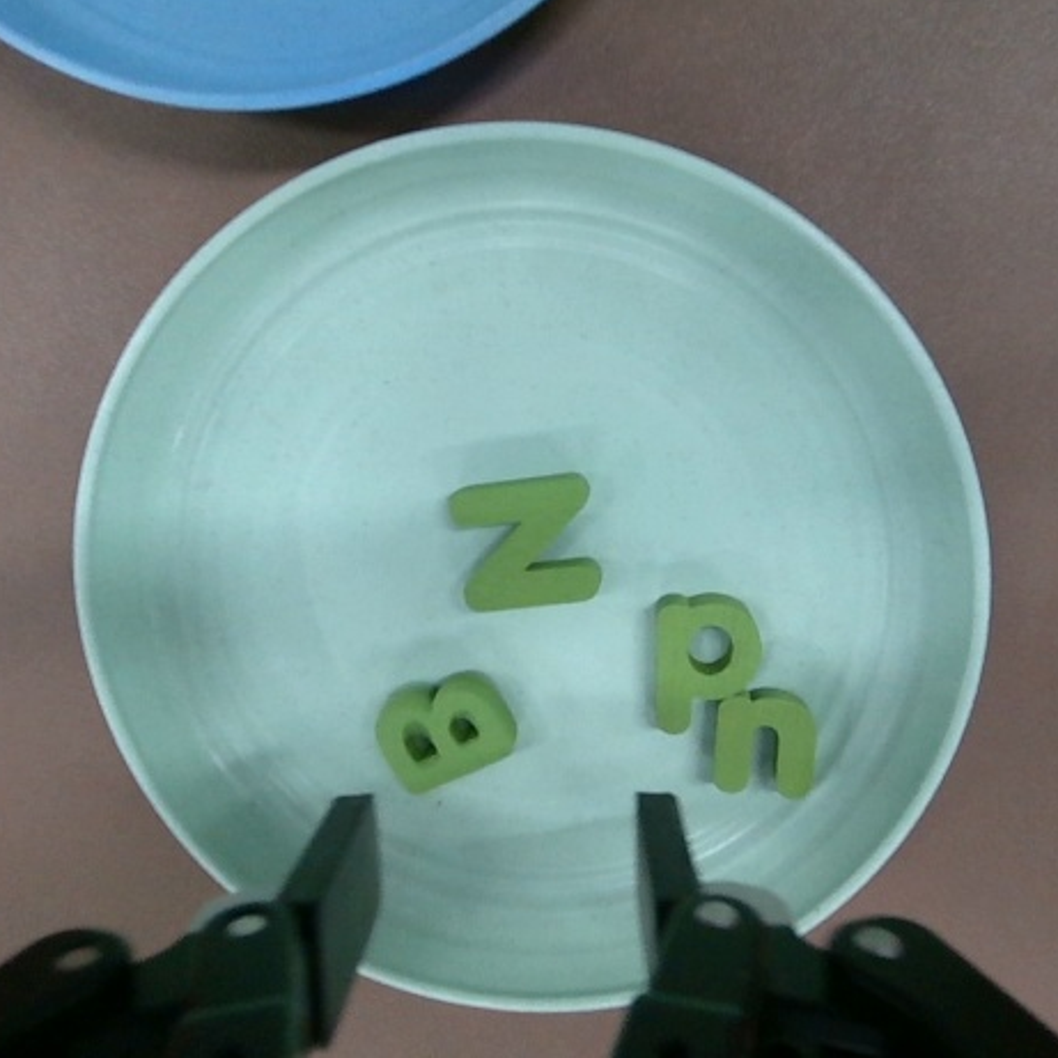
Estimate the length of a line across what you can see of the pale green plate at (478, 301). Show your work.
Real size ≈ 19.8 cm
Edge pixels: (111, 725), (946, 397)
Size in the image = sqrt((946 - 111)^2 + (725 - 397)^2) = 897 px
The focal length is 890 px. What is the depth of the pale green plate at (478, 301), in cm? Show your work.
Depth = focal length * real size / size in the image = 890 * 19.8 / 897 = 19.6 cm
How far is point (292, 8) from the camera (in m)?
0.191
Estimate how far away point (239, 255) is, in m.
0.184
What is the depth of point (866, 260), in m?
0.201
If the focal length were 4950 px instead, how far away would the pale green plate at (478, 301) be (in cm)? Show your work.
Depth = focal length * real size / size in the image = 4950 * 19.8 / 897 = 109.3 cm
